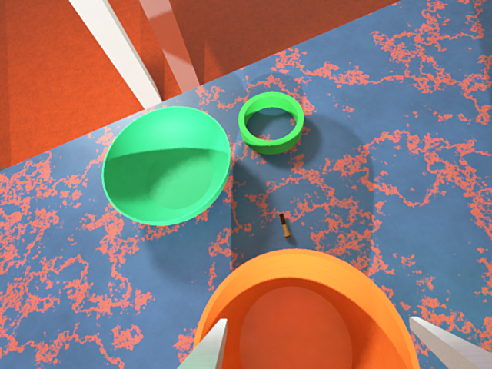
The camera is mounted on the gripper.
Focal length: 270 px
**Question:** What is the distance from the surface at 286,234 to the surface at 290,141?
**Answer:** Around 12.5 cm

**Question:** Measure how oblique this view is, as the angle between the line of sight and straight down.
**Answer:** Around 24°

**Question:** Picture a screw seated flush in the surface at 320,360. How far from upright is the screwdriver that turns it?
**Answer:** Around 0°

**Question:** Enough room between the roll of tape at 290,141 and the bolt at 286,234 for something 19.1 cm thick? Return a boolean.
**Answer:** False

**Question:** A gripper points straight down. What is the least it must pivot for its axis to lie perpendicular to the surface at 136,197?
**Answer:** Around 43°

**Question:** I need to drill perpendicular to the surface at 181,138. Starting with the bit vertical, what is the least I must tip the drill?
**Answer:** Around 40°

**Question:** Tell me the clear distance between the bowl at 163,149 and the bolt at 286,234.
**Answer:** Around 7.7 cm

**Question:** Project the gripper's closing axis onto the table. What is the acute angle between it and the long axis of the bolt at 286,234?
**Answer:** Around 78°

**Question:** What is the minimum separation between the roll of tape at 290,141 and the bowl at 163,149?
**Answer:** Around 3.0 cm

